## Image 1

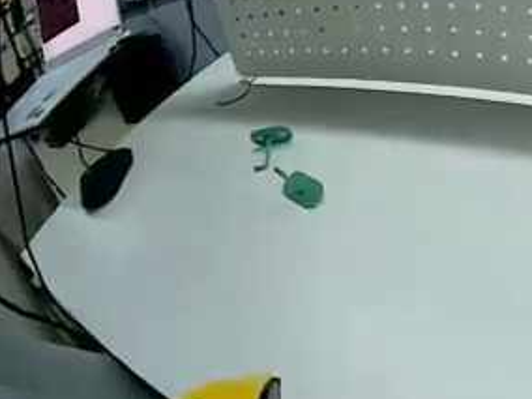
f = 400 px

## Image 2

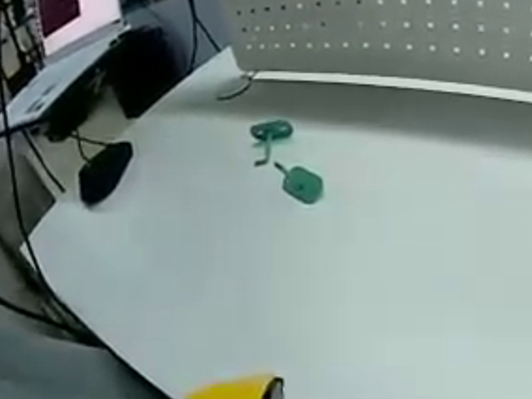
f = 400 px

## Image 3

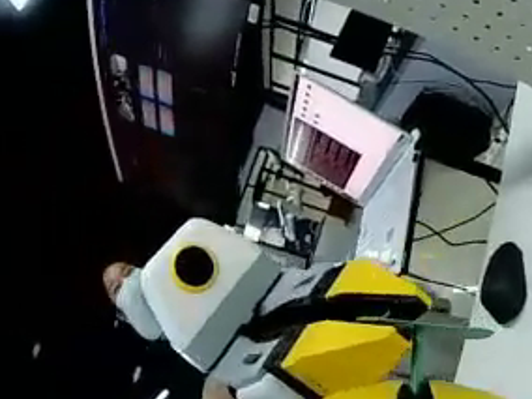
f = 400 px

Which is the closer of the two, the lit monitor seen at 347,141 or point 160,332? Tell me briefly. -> Should be point 160,332.
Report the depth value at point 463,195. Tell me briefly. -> Maybe 252.4 cm.
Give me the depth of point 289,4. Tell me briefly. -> Approximately 477.6 cm.
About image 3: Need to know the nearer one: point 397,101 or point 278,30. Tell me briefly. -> Point 397,101.
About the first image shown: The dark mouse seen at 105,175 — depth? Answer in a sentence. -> I'd estimate 48.2 cm.
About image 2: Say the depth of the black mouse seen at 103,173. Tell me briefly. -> Around 47.4 cm.
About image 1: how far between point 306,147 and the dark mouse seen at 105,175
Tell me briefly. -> Around 26.7 cm, point to point.
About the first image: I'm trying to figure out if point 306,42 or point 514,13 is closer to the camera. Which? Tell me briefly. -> Going with point 514,13.
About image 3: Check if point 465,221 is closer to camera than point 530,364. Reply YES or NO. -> NO.
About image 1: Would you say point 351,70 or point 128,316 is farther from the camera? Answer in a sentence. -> Point 351,70, it's more distant.
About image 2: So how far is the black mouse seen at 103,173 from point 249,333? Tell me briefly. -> 31.5 cm
